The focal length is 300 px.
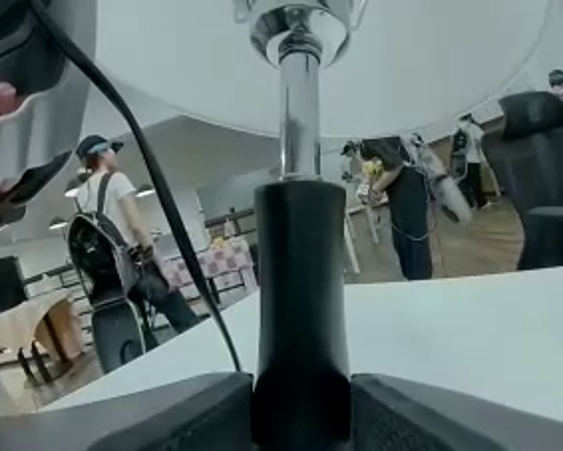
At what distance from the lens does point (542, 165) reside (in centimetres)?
93.0

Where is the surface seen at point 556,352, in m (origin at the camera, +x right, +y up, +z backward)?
(0.263, -0.124, -0.214)

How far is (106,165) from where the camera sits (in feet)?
5.239

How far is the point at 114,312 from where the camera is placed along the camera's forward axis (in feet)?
4.821

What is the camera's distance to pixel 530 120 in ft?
3.109

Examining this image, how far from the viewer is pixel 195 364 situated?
44.8cm

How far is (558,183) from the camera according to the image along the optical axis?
90.9 centimetres

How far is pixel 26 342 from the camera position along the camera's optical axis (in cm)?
203.9

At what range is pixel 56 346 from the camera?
9.032ft

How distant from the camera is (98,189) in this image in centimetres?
148.5
